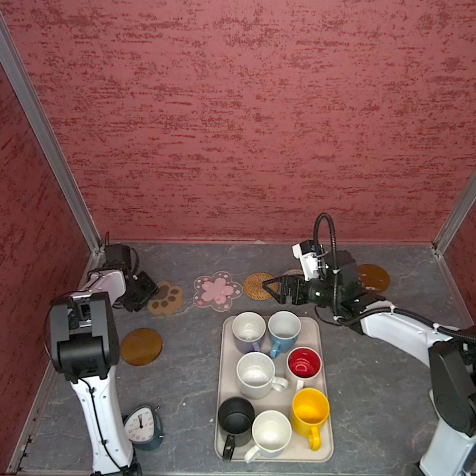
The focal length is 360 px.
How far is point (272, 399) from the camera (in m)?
0.888
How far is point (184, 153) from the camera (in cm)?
100.2
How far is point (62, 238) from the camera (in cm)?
107.6
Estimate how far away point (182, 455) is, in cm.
82.2
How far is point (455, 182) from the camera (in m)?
1.082
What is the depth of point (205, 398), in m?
0.903
